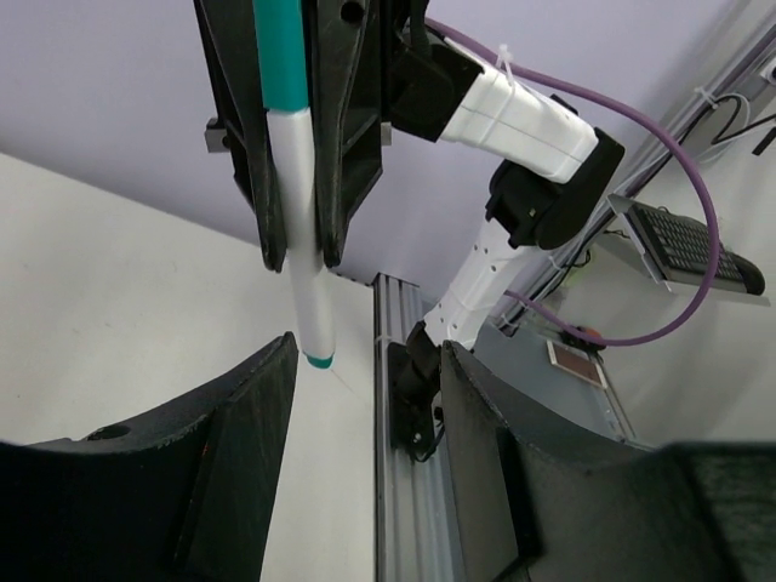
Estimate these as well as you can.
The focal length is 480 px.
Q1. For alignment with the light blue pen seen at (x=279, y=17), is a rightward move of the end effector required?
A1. No

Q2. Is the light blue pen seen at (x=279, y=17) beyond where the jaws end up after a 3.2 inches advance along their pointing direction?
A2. No

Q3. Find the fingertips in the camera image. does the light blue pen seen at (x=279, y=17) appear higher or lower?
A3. Higher

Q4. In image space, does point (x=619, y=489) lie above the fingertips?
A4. No

